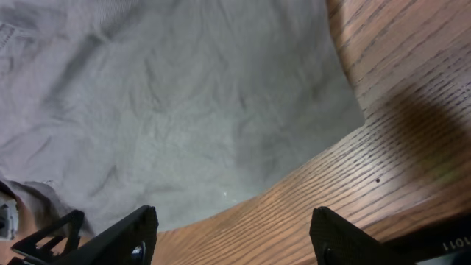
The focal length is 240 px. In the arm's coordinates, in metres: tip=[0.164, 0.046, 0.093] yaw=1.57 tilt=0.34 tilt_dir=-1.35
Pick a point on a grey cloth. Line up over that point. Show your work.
Grey cloth: at (175, 99)
Going straight down, the gripper lands at: (279, 114)
Gap right in the image: about -0.091 m
Gap up in the image: about 0.000 m
Image right, in the arm's axes = (cos(yaw), sin(yaw)) = (cos(1.57), sin(1.57)) = (0.001, 1.000)
Image up, in the arm's axes = (-sin(yaw), cos(yaw)) = (-1.000, 0.001)
Move = gap right * image right + gap up * image up = -0.091 * (0.001, 1.000) + 0.000 * (-1.000, 0.001) = (0.000, -0.091) m
New position = tip + move = (0.164, 0.046) + (0.000, -0.091) = (0.164, -0.045) m
Length of the move = sqrt(0.000^2 + (-0.091)^2) = 0.091 m
Lined up before moving (within 0.02 m)? 0.091 >= 0.02, so no
